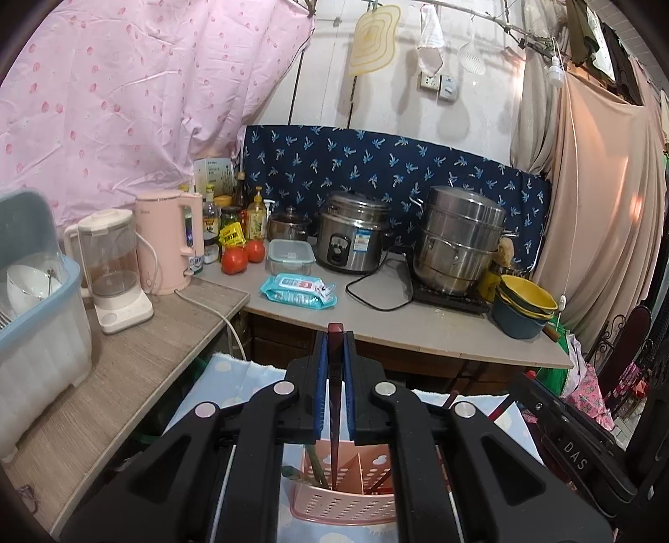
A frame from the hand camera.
Range to point (x=489, y=310)? I need it in mm. Just the number. 813
Range to point (x=430, y=181)? I need it in mm. Just the number. 975
Range to point (x=179, y=368)? I need it in mm. Just the number. 366
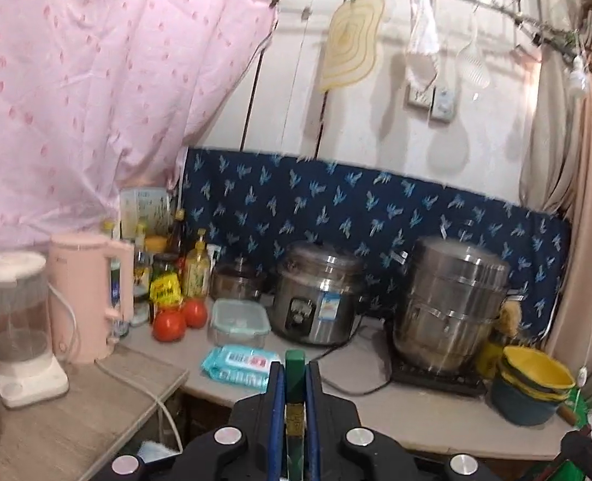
Range to point (x=312, y=316)? I need it in mm. Just the number. 860
Range to point (x=290, y=27)? I need it in mm. Just the number. 1165
Range to point (x=90, y=471)? I need it in mm. Just the number. 307
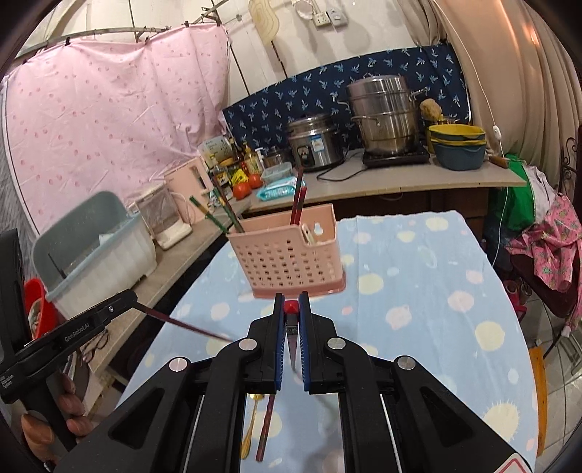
Range to point (x=136, y=118)? I need it in mm. Just the number. 721
Range to point (x=444, y=266)? I need it in mm. Just the number. 352
Range to point (x=445, y=182)? I need it in mm. Just the number. 574
